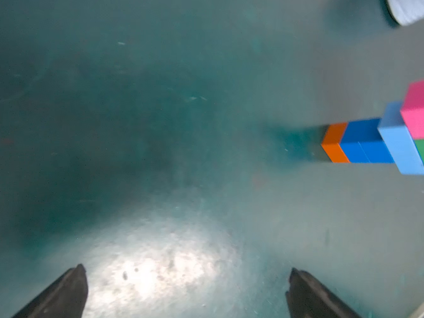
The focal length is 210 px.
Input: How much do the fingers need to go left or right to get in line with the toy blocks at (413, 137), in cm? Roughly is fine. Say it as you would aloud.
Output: Eighteen centimetres to the right.
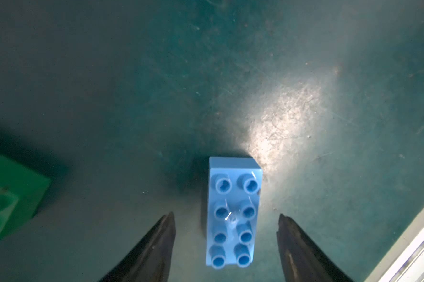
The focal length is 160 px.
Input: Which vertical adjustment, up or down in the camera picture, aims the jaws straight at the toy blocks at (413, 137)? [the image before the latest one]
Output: Up.
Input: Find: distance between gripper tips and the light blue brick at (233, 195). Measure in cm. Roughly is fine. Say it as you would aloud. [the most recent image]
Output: Two centimetres.
